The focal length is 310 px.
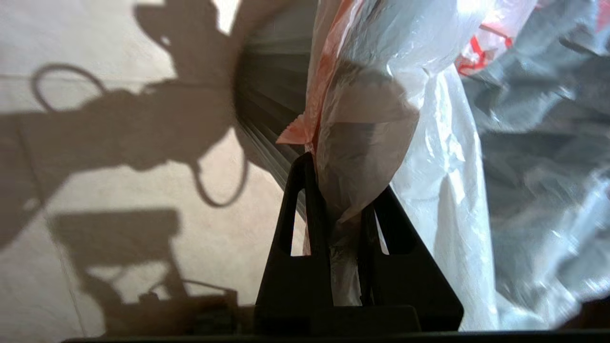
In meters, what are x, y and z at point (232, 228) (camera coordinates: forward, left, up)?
(0.471, 0.107, -0.083)

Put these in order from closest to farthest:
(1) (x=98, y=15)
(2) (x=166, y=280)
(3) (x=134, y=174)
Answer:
1. (1) (x=98, y=15)
2. (3) (x=134, y=174)
3. (2) (x=166, y=280)

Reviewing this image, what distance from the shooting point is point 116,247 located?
437mm

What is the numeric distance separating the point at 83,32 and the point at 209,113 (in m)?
0.151

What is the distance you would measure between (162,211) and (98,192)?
0.265 ft

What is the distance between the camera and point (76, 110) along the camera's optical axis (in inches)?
13.97

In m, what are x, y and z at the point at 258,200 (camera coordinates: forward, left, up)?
(0.463, 0.067, -0.040)

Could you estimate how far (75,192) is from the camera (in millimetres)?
393

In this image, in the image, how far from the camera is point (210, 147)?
0.410 meters

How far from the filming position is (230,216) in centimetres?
46.2

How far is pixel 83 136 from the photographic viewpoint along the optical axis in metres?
0.367

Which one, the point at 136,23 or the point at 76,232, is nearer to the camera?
the point at 136,23

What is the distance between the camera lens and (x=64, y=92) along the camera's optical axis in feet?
1.134

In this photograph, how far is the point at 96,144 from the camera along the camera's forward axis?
375 mm

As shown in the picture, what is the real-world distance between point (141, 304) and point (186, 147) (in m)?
0.274

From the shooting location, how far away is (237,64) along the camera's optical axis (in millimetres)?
376

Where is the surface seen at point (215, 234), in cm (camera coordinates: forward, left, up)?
(46.7, 13.2, -9.1)

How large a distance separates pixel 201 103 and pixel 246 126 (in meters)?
0.063

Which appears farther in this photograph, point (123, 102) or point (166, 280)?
point (166, 280)

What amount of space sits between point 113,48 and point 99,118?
0.082 m

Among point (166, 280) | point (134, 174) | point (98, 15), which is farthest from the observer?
point (166, 280)

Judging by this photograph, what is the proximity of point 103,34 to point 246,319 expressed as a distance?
0.486m

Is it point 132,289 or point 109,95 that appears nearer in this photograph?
point 109,95
